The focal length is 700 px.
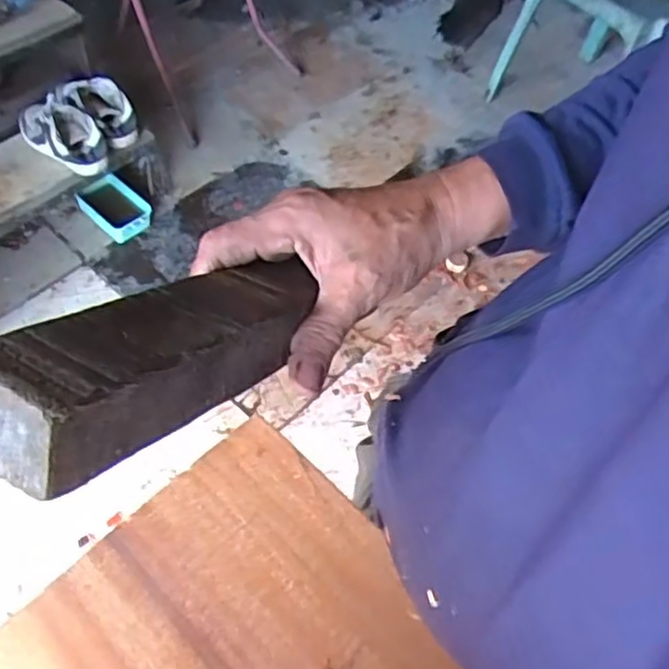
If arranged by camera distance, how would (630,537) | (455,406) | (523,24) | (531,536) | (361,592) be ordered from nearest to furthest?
(630,537), (531,536), (455,406), (361,592), (523,24)

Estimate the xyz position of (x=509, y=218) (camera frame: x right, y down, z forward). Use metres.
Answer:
(0.098, -0.066, 0.402)

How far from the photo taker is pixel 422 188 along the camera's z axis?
383 millimetres

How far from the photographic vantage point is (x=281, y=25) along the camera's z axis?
211.7 cm

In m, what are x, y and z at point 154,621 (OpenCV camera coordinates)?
(-0.090, 0.144, 0.346)

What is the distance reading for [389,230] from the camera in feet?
1.205

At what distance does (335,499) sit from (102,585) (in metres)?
0.132

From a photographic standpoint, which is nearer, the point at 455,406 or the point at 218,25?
the point at 455,406

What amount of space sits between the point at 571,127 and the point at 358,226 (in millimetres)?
137

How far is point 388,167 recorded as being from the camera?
1.869m

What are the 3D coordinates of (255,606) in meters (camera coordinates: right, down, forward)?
(-0.041, 0.139, 0.357)

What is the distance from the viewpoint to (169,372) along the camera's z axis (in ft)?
0.894

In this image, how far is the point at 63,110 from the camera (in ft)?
4.322

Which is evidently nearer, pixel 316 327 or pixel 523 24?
pixel 316 327

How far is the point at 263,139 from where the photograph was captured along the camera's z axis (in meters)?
1.864

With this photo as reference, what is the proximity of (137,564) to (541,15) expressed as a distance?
2227mm

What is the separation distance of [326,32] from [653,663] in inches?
84.81

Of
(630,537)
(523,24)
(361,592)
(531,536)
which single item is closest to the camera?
(630,537)

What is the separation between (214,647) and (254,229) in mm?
211

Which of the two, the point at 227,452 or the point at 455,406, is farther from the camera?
the point at 227,452

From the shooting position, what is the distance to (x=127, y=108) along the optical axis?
141.4cm

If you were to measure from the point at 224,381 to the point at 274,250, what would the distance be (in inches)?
3.36

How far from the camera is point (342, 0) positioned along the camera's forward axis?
222.5cm
